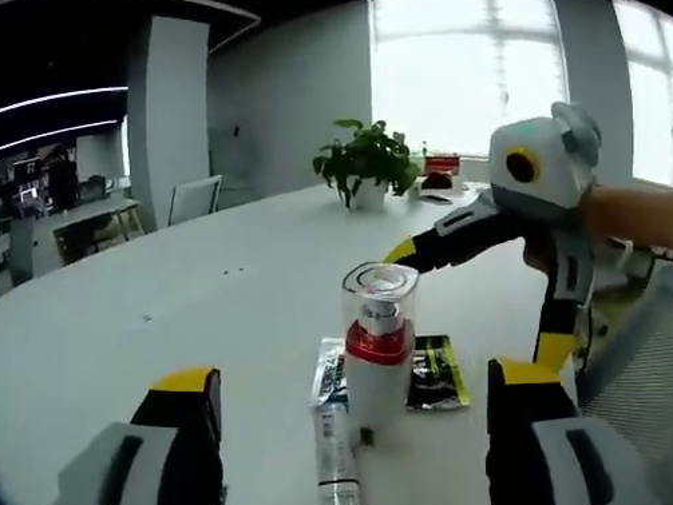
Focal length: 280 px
Q1. What's the range from the camera to the spot at (423, 14)? Report lengths in m.
A1. 1.76

Q2. Tell me the distance from the viewpoint to the spot at (559, 337). Report lengths in m.
A2. 0.11

Q3. Measure how far the spot at (494, 128) and the spot at (284, 160) are from each other. Report lengths in m.
A3. 2.11

